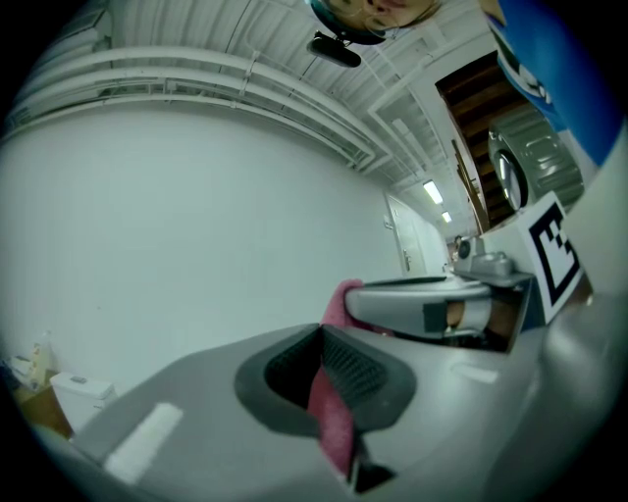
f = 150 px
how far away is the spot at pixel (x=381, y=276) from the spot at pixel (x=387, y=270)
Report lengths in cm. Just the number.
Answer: 17.2
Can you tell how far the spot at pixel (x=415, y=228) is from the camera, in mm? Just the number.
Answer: 2788
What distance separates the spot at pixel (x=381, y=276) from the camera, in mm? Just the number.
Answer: 1601
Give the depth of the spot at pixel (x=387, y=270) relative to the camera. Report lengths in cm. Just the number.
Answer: 170.8
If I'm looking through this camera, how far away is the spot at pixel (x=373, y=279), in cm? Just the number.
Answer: 149.2
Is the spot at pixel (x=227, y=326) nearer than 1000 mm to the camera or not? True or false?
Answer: True
